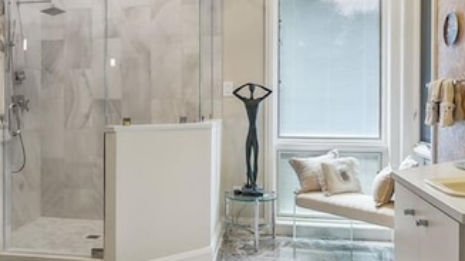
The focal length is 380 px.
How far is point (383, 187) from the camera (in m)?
2.688
